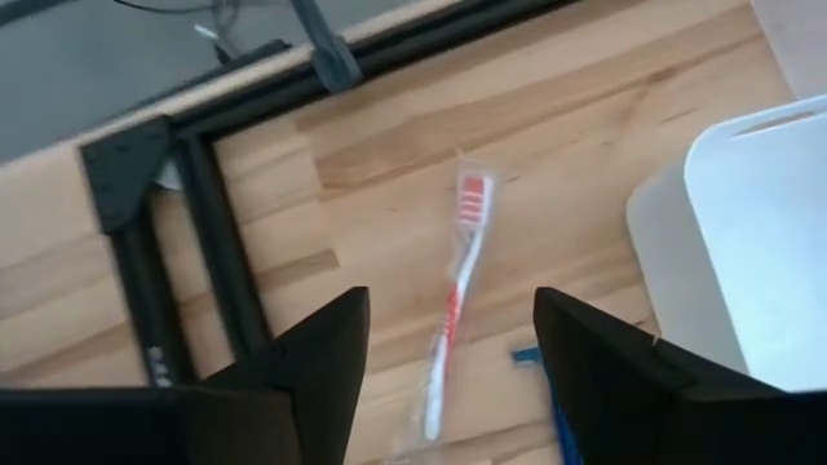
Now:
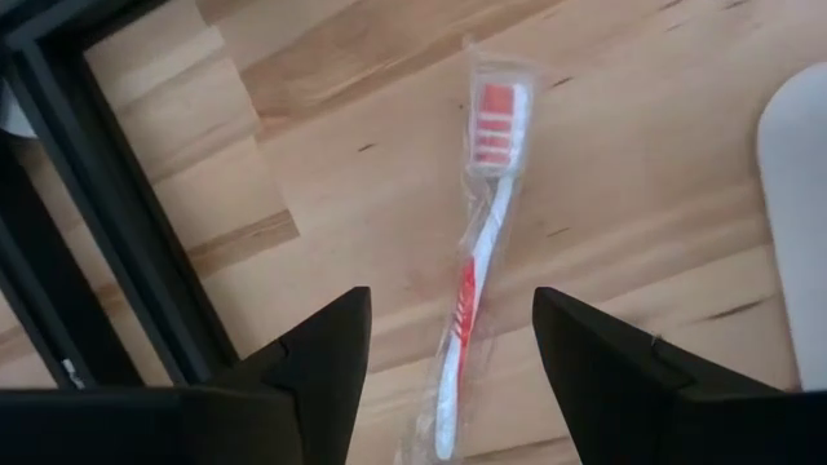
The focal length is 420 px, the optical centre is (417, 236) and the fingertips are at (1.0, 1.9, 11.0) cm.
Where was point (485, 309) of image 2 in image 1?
[464, 322]
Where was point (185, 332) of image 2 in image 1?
[253, 326]
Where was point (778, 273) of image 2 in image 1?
[650, 302]
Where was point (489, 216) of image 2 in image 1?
[467, 255]
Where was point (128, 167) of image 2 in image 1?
[231, 212]
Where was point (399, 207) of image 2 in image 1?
[410, 248]
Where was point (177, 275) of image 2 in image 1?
[248, 290]
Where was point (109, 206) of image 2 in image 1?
[219, 233]
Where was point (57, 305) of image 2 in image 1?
[160, 304]
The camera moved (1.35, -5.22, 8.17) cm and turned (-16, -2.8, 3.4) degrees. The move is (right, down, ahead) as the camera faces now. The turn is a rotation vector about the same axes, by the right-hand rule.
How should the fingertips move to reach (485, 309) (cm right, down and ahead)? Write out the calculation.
Match in image 1: (464, 322)
Lens distortion: small
Corrected for the turn = (464, 322) rotated by (16, 2.8, -3.4) degrees = (486, 200)
Parallax in y = 200 - 309 = -109 px
Pixels from centre = 200 - 236 = -36 px
Depth = (focal length * move down - pixels from centre * move ahead) / parallax = (420 * (-5.22) - (-36) * 8.17) / (-109) = (-2192.4 - (-294.12)) / (-109) = -1898.28 / (-109) = 17.4 cm
Right of the camera = (x - centre x) * depth / focal length = (485 - 417) * 17.4 / 420 = 2.8 cm
Down from the camera = (y - centre y) * depth / focal length = (309 - 236) * 17.4 / 420 = 3.0 cm
From the fingertips = (right, down, depth) - fingertips = (2.8, 3.0, 17.4) - (1.0, 1.9, 11.0) = (1.8, 1.1, 6.4) cm
Would closing now pinch that exact spot? no
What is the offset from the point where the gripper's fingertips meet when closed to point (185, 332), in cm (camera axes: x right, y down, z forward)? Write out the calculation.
Match in image 1: (253, 326)
Lens distortion: small
Corrected for the turn = (253, 326) rotated by (16, 2.8, -3.4) degrees = (282, 215)
Parallax in y = 215 - 332 = -117 px
Pixels from centre = 215 - 236 = -21 px
Depth = (focal length * move down - pixels from centre * move ahead) / parallax = (420 * (-5.22) - (-21) * 8.17) / (-117) = (-2192.4 - (-171.57)) / (-117) = -2020.83 / (-117) = 17.3 cm
Right of the camera = (x - centre x) * depth / focal length = (185 - 417) * 17.3 / 420 = -9.6 cm
Down from the camera = (y - centre y) * depth / focal length = (332 - 236) * 17.3 / 420 = 4.0 cm
From the fingertips = (right, down, depth) - fingertips = (-9.6, 4.0, 17.3) - (1.0, 1.9, 11.0) = (-10.6, 2.1, 6.3) cm
Would closing now pinch that exact spot? no
